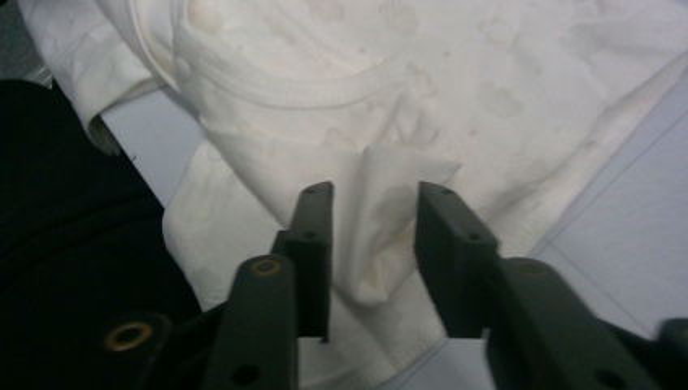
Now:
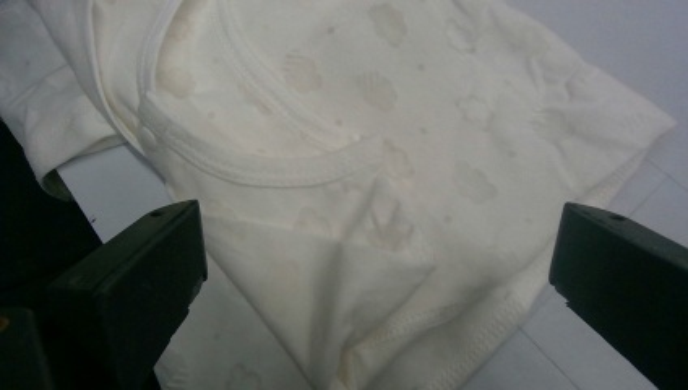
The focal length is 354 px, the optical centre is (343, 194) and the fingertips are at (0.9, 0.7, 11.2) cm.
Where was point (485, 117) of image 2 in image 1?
[510, 38]
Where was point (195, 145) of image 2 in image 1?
[226, 69]
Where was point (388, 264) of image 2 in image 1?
[413, 160]
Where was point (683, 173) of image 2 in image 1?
out of view
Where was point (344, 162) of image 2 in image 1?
[368, 81]
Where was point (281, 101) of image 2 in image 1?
[306, 31]
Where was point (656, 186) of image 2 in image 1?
out of view
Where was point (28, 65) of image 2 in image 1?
[72, 24]
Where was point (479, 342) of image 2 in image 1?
[507, 251]
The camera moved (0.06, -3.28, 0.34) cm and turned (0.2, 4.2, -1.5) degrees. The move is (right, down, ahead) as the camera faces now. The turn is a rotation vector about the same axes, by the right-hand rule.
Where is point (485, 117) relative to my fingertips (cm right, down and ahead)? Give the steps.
Same point in image 1: (510, 38)
Lens distortion: small
Corrected for the turn = (510, 38) rotated by (-0.2, -4.2, 1.5) degrees = (483, 48)
Parallax in y = 48 - 117 = -69 px
Pixels from centre = 48 - 194 = -146 px
Depth = (focal length * move down - pixels from centre * move ahead) / parallax = (354 * (-3.28) - (-146) * 0.34) / (-69) = (-1161.12 - (-49.64)) / (-69) = -1111.48 / (-69) = 16.1 cm
Right of the camera = (x - centre x) * depth / focal length = (485 - 343) * 16.1 / 354 = 6.5 cm
Down from the camera = (y - centre y) * depth / focal length = (117 - 194) * 16.1 / 354 = -3.5 cm
From the fingertips = (right, down, depth) - fingertips = (6.5, -3.5, 16.1) - (0.9, 0.7, 11.2) = (5.6, -4.2, 4.9) cm
Between the fingers? no
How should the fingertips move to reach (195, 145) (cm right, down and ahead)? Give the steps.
Same point in image 1: (226, 69)
Lens distortion: small
Corrected for the turn = (226, 69) rotated by (-0.2, -4.2, 1.5) degrees = (200, 64)
Parallax in y = 64 - 145 = -81 px
Pixels from centre = 64 - 194 = -130 px
Depth = (focal length * move down - pixels from centre * move ahead) / parallax = (354 * (-3.28) - (-130) * 0.34) / (-81) = (-1161.12 - (-44.2)) / (-81) = -1116.92 / (-81) = 13.8 cm
Right of the camera = (x - centre x) * depth / focal length = (195 - 343) * 13.8 / 354 = -5.8 cm
Down from the camera = (y - centre y) * depth / focal length = (145 - 194) * 13.8 / 354 = -1.9 cm
From the fingertips = (right, down, depth) - fingertips = (-5.8, -1.9, 13.8) - (0.9, 0.7, 11.2) = (-6.7, -2.6, 2.6) cm
Between the fingers? no
